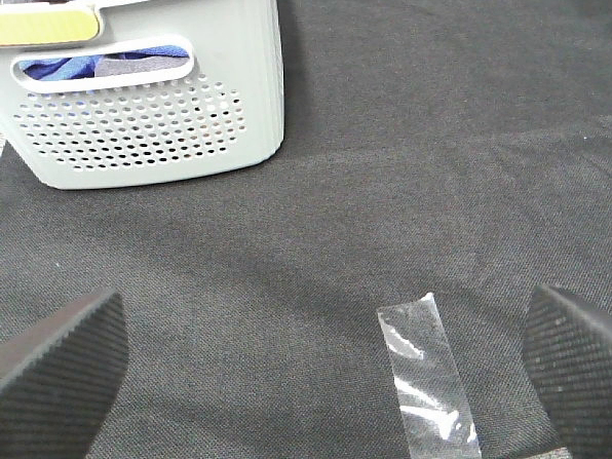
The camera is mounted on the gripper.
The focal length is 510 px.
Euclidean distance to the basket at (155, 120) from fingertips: 324 mm.
